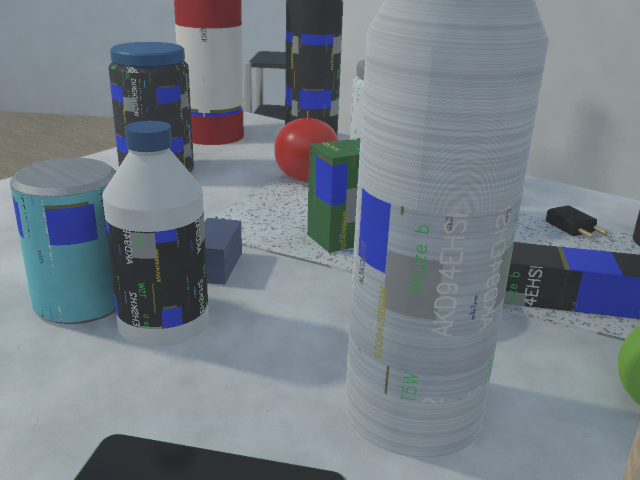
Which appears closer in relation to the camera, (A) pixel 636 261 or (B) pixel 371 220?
(B) pixel 371 220

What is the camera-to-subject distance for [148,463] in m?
0.365

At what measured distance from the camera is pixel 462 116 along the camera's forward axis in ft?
0.985

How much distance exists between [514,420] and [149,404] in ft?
0.760

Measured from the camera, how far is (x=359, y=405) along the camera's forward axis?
1.300 feet

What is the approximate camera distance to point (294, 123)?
30.04 inches

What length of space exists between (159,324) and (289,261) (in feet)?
0.543

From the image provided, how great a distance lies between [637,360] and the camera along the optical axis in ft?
1.350

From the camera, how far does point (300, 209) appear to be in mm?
712

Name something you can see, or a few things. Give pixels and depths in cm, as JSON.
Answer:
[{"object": "jar", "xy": [152, 93], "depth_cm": 72.6}, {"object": "charger", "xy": [573, 221], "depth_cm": 66.6}]

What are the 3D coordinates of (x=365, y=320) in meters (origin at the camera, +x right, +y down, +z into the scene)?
(0.025, 0.045, 0.370)

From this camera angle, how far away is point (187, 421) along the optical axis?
40.9 centimetres

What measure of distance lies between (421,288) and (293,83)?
2.011ft

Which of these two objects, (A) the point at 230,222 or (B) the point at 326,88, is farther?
(B) the point at 326,88

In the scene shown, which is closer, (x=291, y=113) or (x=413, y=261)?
(x=413, y=261)

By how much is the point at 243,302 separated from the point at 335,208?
0.127m

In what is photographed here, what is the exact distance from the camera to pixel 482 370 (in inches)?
14.77

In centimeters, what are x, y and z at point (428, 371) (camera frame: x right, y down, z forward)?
(5.9, 7.2, 36.1)
